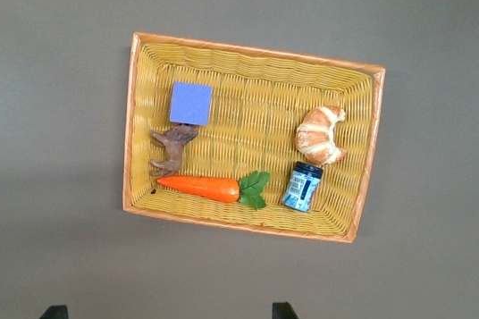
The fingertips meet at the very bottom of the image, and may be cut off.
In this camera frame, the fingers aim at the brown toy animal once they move up.
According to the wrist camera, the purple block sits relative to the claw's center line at 14.5 cm up.
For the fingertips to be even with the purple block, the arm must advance 38.9 cm.
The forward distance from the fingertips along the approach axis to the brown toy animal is 42.8 cm.
